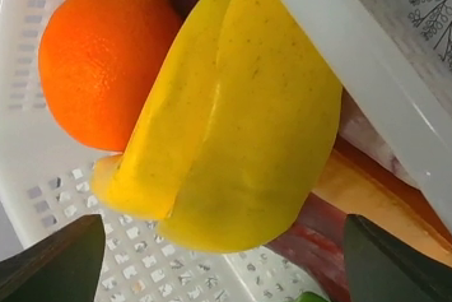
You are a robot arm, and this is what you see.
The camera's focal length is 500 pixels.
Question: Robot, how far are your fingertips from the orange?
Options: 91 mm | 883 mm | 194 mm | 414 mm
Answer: 91 mm

